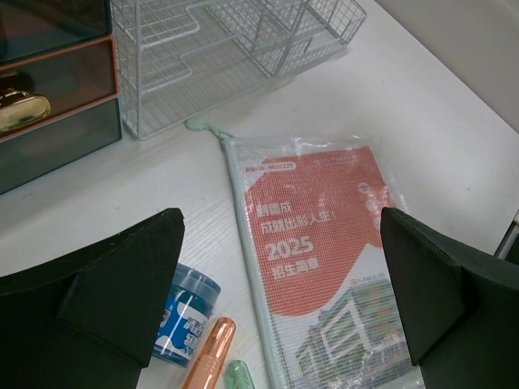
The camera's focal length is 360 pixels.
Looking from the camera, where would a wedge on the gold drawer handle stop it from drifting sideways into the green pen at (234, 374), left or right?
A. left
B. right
B. right
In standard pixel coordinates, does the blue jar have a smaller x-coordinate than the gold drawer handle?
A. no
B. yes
A. no
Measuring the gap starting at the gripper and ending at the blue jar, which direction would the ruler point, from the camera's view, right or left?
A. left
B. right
A. left
